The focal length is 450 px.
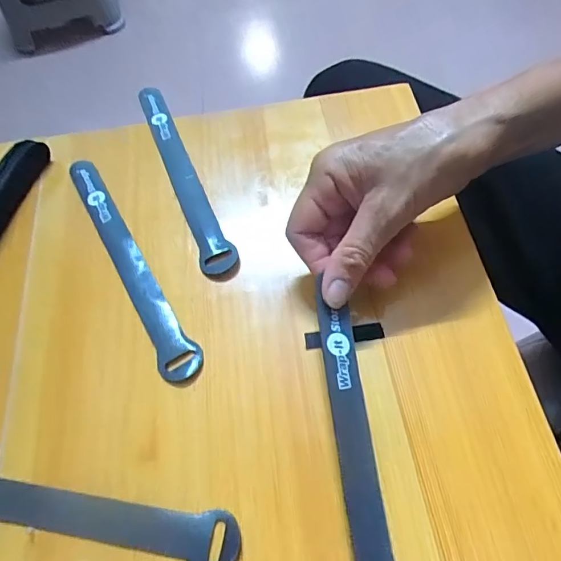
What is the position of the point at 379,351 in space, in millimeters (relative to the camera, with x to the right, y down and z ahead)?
(59, 42, 266)

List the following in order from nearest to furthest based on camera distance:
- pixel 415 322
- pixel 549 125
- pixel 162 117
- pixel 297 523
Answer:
pixel 297 523 < pixel 549 125 < pixel 162 117 < pixel 415 322

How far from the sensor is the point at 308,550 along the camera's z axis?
0.221 m

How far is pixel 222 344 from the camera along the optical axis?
10.84 inches

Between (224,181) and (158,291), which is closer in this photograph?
(158,291)

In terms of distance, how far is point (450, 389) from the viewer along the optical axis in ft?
0.852

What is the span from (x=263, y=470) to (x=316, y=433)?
0.112 ft

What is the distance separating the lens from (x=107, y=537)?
229mm

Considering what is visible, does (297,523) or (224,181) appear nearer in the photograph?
(297,523)

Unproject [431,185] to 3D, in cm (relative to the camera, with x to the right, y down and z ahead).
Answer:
(7.8, -4.9, 23.1)

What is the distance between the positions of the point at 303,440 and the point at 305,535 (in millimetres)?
45

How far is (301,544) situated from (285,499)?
2.2 cm

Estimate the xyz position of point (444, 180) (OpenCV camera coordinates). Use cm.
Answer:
(8.5, -5.2, 23.3)

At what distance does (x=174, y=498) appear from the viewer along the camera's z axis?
0.234 metres

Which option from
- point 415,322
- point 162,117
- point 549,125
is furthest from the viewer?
point 415,322

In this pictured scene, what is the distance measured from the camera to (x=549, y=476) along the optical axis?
0.777 feet

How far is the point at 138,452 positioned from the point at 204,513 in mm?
50

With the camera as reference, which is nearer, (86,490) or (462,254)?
(86,490)

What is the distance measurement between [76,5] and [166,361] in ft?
4.290

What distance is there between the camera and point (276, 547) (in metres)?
0.222

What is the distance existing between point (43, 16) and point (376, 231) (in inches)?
55.69

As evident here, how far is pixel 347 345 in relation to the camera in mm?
246

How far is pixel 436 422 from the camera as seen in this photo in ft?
0.830
